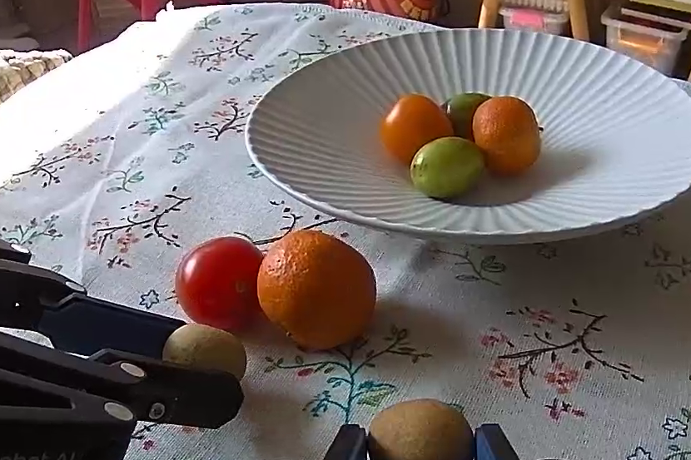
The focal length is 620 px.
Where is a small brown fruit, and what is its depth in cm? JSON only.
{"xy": [206, 351], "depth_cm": 18.4}
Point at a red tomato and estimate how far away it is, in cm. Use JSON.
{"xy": [218, 282], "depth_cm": 21.2}
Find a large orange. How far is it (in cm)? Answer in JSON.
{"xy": [316, 289], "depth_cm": 19.7}
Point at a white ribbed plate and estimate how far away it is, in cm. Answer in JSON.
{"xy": [633, 122], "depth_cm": 28.2}
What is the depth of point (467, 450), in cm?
13.9
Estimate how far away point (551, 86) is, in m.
0.320
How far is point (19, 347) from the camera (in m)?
0.116
